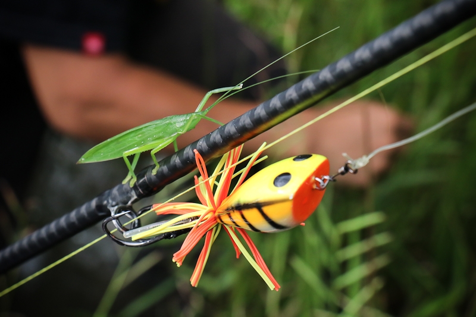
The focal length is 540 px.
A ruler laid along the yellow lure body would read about 4.0 cm.
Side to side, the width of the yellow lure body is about 2.2 cm.
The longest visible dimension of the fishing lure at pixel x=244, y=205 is 7.2 cm.
